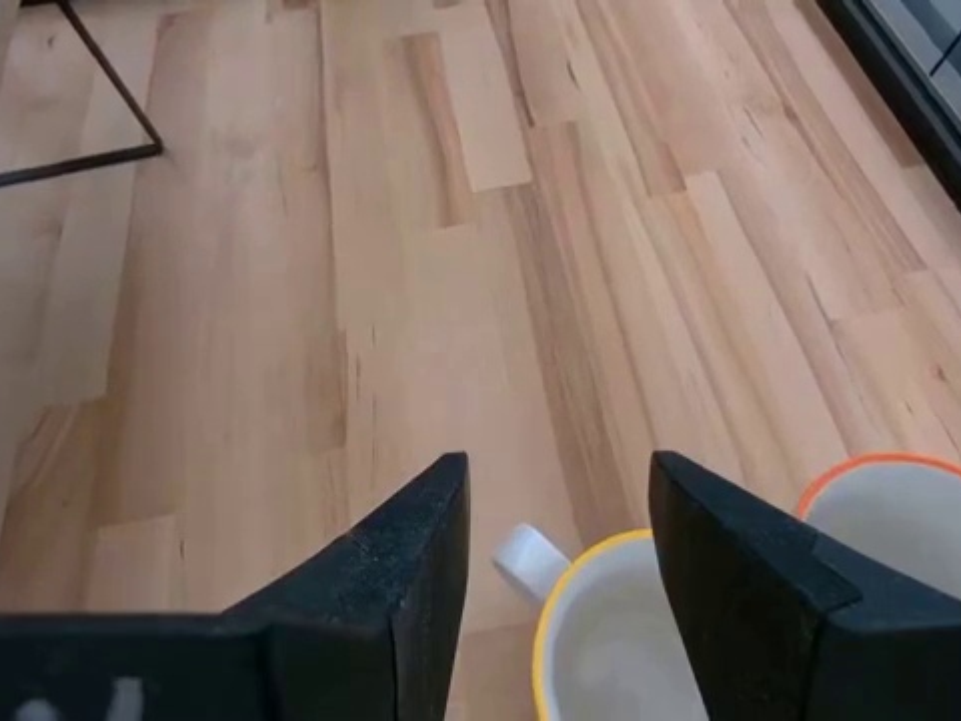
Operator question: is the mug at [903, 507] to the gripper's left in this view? no
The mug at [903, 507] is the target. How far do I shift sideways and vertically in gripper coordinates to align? It's 5.2 in right and 2.9 in down in the gripper's frame.
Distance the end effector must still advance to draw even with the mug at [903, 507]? Something like 4.1 in.
